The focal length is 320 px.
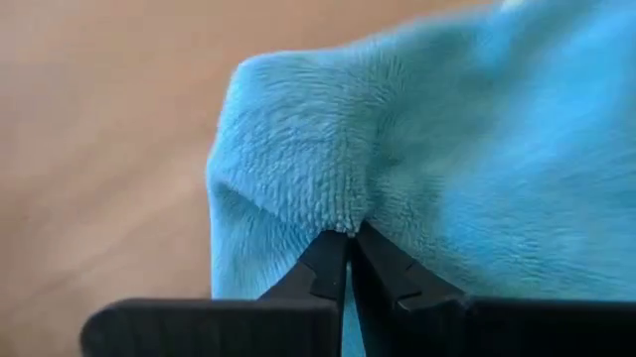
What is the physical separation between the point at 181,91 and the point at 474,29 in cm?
10.9

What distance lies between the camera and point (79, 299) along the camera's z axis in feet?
0.424

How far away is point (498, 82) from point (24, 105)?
0.177 m

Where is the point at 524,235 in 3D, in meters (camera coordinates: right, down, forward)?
(0.065, 0.017, 0.103)

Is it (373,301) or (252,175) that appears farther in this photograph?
(252,175)

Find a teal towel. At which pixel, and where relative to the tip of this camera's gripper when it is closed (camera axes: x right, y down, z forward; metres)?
(477, 148), offset (0.044, -0.031, 0.001)

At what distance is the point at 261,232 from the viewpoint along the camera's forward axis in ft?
0.335

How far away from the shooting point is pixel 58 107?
12.2 cm

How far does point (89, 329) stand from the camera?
35 millimetres

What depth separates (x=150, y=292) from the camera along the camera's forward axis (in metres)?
0.129

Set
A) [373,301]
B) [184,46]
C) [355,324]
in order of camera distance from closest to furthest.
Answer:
[373,301], [355,324], [184,46]

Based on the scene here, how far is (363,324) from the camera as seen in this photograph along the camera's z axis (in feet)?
0.274

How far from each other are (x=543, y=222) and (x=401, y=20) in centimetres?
8.6

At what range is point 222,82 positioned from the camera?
0.399ft

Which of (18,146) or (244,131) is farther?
(18,146)

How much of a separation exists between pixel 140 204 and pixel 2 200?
5.5 centimetres

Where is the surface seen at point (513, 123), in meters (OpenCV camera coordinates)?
(0.067, -0.020, 0.112)

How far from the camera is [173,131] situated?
12.3 cm
